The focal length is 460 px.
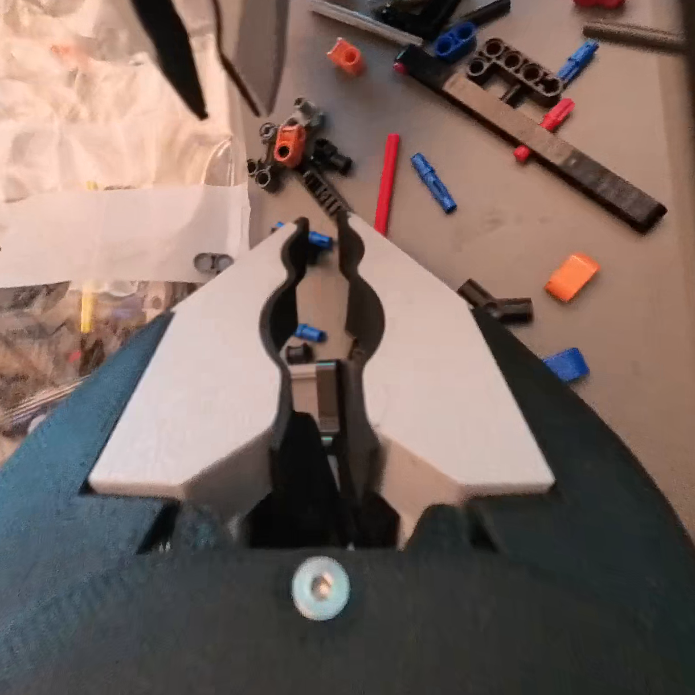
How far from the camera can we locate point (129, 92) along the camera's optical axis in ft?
0.614

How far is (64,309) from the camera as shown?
0.587 ft

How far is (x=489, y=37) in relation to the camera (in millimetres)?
149

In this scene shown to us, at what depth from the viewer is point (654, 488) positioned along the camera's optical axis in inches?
2.72

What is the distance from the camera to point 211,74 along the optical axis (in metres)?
0.179

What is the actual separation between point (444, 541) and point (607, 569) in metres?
0.019

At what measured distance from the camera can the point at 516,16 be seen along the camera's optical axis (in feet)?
0.480

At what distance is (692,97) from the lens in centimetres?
13.3

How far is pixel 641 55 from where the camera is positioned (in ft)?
0.446

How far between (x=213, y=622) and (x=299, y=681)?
0.010 metres

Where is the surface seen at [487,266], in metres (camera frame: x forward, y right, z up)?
(0.154, 0.046, 0.029)

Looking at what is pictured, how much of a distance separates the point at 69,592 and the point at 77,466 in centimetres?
1.9

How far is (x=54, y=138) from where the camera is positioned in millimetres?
190

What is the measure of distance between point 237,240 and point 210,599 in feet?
0.475

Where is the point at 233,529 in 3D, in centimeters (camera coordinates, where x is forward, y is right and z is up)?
(8.4, -2.0, -2.9)

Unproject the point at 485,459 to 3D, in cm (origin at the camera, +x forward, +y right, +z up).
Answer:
(7.1, 2.0, -1.5)
